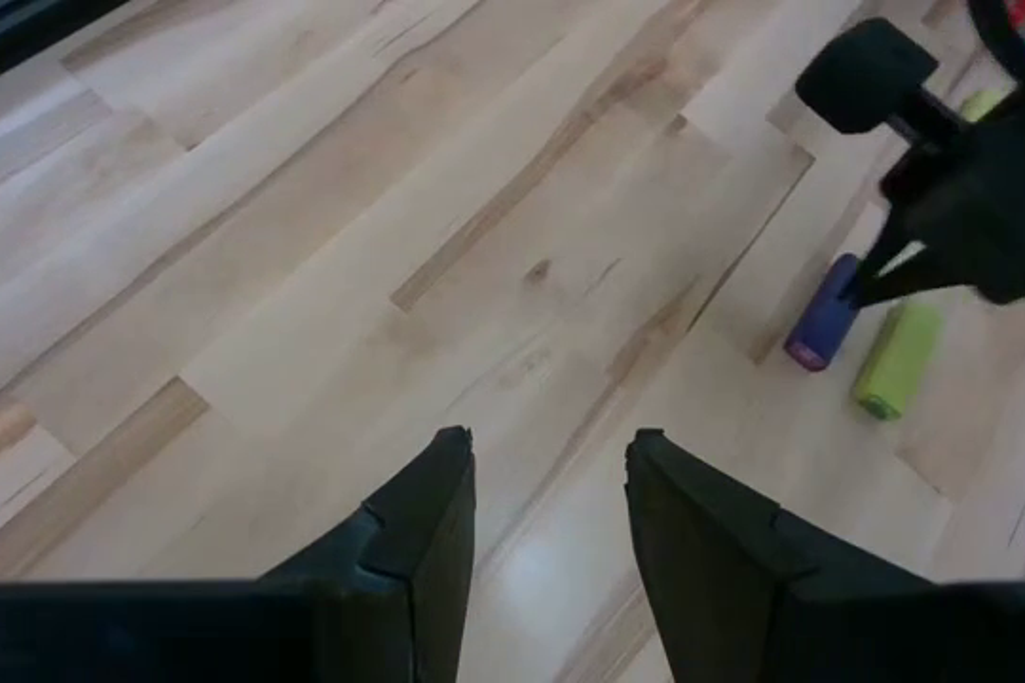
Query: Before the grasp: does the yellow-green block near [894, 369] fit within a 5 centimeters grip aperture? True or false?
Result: True
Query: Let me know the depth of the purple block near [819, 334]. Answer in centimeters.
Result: 34.1
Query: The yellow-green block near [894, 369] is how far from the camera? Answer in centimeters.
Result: 34.3
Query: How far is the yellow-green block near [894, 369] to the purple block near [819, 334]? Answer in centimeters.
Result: 4.8
